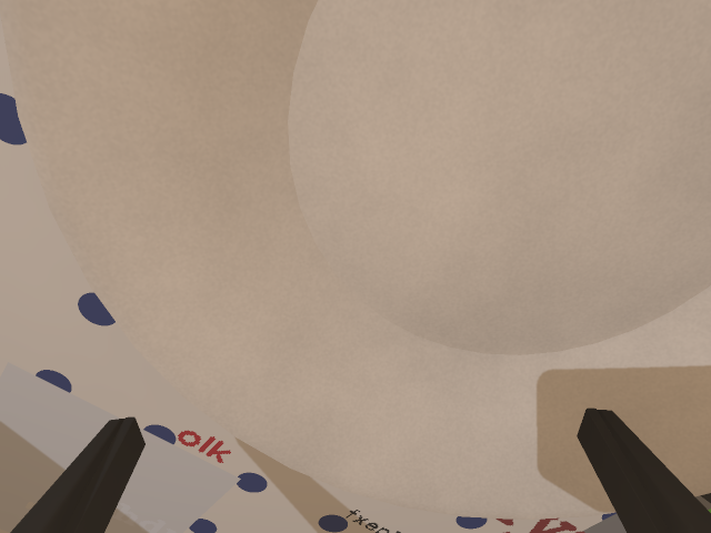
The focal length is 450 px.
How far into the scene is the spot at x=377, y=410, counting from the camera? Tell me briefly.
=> It's 106 mm away.
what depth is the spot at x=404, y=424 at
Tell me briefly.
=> The spot at x=404, y=424 sits about 108 mm away.
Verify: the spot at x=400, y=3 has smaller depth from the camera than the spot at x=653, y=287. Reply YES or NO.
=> YES
